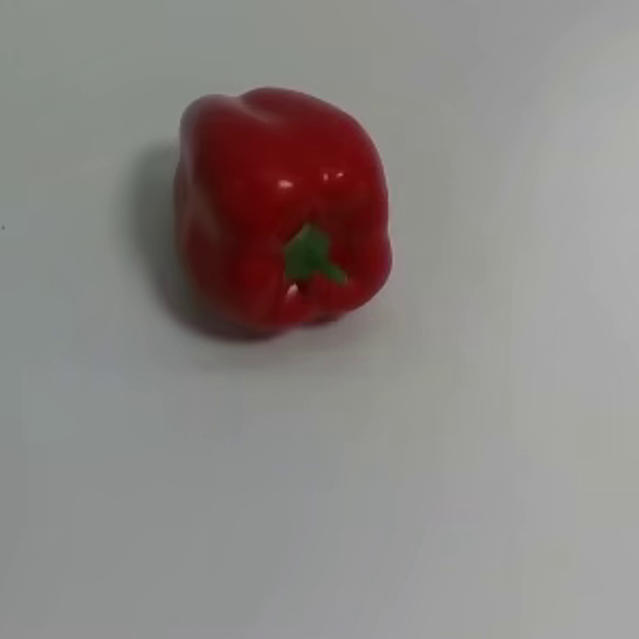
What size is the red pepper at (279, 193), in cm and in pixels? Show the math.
Actual size ≈ 8.7 cm
Edge pixels: (272, 88), (290, 327)
Size in pixels = √((290 - 272)² + (327 - 88)²) = 240 px
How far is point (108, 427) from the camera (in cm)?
43.0
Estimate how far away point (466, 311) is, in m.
0.46
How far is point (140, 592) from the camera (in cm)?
39.4
